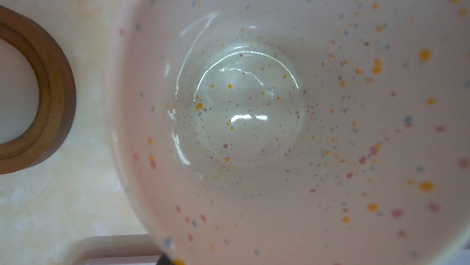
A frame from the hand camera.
**Question:** In the wrist view, how should the gripper be shifted to sit in line with the brown disc coaster @ (59, 89)? A rough figure will do.
**Answer:** Left by 10 cm, then up by 5 cm.

**Question:** Report the distance the brown disc coaster @ (59, 89) lies ahead of the fingertips along the gripper's heading. A rough figure will do.
**Answer:** 7 cm.

